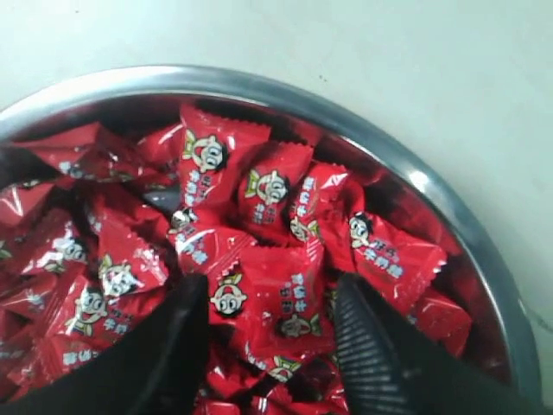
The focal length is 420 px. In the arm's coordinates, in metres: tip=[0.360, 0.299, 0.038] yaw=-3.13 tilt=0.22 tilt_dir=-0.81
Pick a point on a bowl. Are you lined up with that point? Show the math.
Bowl: pixel (139, 97)
Going straight down, the gripper lands at: (285, 261)
Error right in the image: about -0.047 m
Error up in the image: about 0.056 m
Image right, in the arm's axes = (cos(yaw), sin(yaw)) = (cos(-3.13), sin(-3.13)) = (-1.000, -0.012)
Image up, in the arm's axes = (-sin(yaw), cos(yaw)) = (0.012, -1.000)
Move = error right * image right + error up * image up = -0.047 * (-1.000, -0.012) + 0.056 * (0.012, -1.000) = (0.048, -0.055) m
New position = tip + move = (0.360, 0.299) + (0.048, -0.055) = (0.408, 0.244) m
Length of the move = sqrt(0.048^2 + (-0.055)^2) = 0.073 m
Lined up (within 0.02 m)? 0.073 >= 0.02, so no
